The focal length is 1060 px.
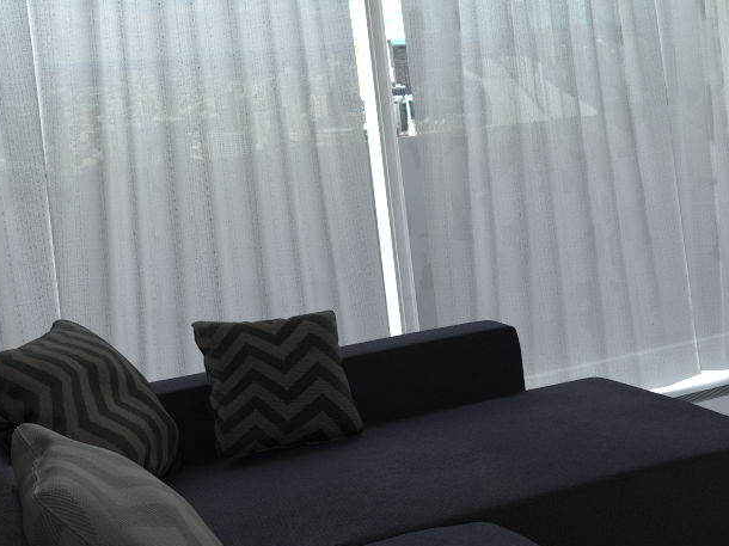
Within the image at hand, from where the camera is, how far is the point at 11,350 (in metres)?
2.49

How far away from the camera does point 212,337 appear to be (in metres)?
2.97

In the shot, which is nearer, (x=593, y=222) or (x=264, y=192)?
(x=264, y=192)

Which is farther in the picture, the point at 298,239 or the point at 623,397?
the point at 298,239

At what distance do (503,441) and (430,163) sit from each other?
138 centimetres

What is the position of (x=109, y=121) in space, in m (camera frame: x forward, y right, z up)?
(3.50, -0.85, 0.50)

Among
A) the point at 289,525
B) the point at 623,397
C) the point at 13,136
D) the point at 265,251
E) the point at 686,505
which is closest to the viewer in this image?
the point at 289,525

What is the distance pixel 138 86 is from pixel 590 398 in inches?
69.9

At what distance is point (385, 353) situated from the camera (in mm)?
3177

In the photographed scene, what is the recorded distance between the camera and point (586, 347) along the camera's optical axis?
4133mm

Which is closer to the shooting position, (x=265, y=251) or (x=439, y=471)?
(x=439, y=471)

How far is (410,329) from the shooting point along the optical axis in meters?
3.99

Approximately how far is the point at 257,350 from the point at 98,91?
3.52ft

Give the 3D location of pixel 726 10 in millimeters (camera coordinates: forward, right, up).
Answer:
(4283, 1514, 1091)

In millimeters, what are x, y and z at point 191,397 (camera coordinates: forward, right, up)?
(2980, -471, -334)

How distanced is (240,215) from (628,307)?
157 cm

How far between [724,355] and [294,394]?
2.22m

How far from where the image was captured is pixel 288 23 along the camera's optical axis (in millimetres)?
3647

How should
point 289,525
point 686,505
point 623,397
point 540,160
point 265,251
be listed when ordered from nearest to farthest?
1. point 289,525
2. point 686,505
3. point 623,397
4. point 265,251
5. point 540,160

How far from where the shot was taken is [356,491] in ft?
8.12

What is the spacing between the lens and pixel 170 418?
9.22 ft

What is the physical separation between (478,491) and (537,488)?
13cm

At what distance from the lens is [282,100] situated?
367 cm
